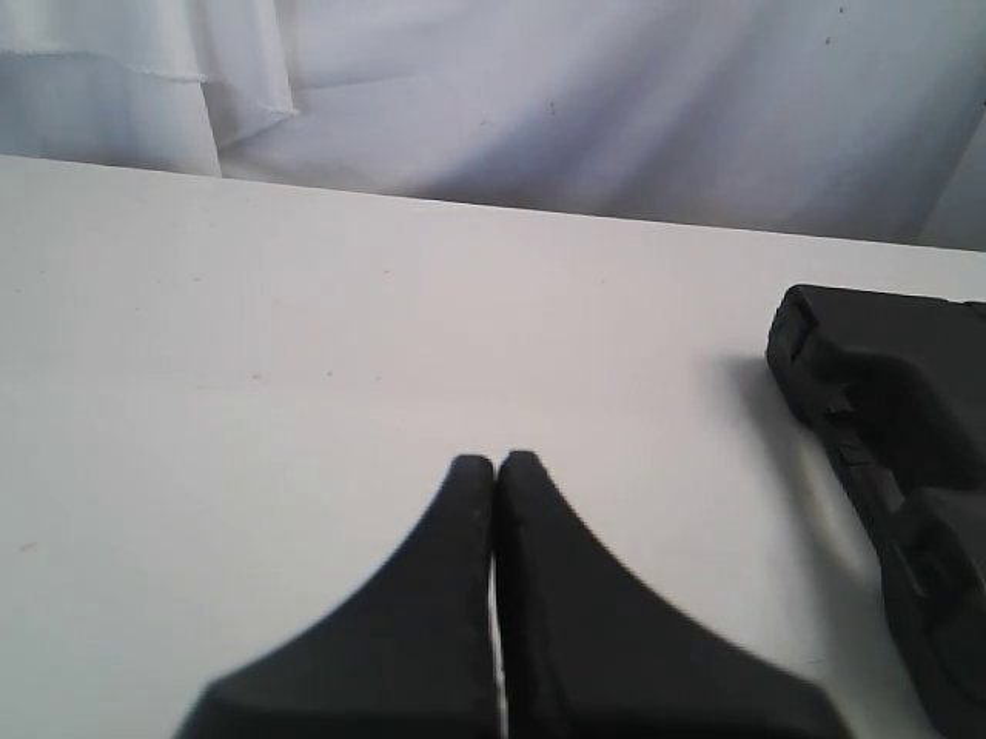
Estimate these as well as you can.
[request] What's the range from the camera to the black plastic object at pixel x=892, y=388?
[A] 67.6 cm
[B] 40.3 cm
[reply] [B] 40.3 cm
